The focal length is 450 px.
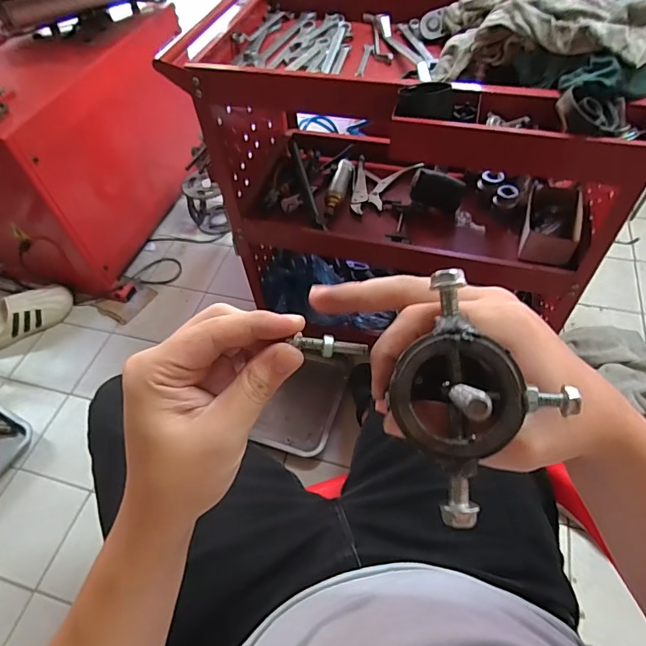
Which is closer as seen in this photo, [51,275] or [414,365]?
[414,365]

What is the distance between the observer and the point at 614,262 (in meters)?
1.207

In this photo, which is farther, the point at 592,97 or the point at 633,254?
the point at 633,254

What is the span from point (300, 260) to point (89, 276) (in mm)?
628

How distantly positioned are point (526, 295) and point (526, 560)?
2.420 ft

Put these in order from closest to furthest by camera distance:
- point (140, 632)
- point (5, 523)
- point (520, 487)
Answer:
point (140, 632), point (520, 487), point (5, 523)

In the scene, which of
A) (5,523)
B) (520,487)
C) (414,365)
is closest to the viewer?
(414,365)

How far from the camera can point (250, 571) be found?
0.421 metres

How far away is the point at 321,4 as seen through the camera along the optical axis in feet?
2.685

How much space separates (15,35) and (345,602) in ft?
4.698

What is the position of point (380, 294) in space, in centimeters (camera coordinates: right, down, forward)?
(2.6, -1.3, 20.7)

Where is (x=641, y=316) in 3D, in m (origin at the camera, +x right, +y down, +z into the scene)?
(0.803, -0.016, 1.132)

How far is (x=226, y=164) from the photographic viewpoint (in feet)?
2.625

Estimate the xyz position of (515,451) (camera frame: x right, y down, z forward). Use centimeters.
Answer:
(7.8, 5.2, 18.2)

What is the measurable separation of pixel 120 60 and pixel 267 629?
4.340 ft

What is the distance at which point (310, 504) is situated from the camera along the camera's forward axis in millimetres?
467

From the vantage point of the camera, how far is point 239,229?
0.886 meters

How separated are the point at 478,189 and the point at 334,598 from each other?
0.801 metres

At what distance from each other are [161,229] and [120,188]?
0.591 feet

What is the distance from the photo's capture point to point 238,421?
0.683ft

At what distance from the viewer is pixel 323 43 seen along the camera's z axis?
74.1cm

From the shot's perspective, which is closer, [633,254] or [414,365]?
[414,365]

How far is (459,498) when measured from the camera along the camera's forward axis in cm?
17.4
